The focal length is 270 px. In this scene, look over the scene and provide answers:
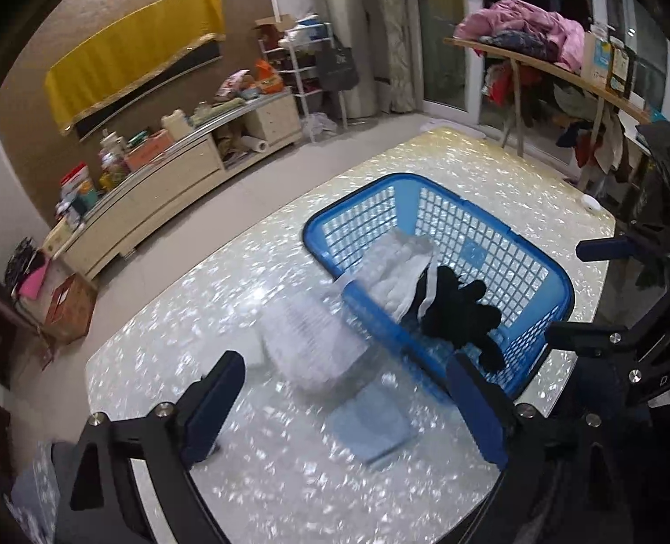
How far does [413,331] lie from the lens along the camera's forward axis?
1.074 feet

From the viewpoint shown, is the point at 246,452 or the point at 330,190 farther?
the point at 330,190

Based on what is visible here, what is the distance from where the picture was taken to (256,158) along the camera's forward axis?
1565mm

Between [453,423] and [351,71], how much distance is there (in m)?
1.898

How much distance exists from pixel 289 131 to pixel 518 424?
186.9 cm

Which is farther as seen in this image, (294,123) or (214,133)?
(294,123)

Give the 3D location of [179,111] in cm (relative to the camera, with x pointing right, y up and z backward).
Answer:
(-84.6, 86.8, -108.6)

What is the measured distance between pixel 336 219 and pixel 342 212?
1.1 cm

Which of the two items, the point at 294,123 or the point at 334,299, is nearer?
the point at 334,299

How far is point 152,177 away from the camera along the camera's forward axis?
1.160 m

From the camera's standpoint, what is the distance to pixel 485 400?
72 millimetres

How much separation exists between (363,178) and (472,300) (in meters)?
0.386

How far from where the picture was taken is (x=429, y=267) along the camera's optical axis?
12.49 inches

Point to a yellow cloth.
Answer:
(132, 58)

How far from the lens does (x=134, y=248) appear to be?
1323mm

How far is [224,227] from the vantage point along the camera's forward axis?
126.6 centimetres

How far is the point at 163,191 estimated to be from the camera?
49.51 inches

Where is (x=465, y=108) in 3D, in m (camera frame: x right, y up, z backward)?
(0.982, 1.253, -1.597)
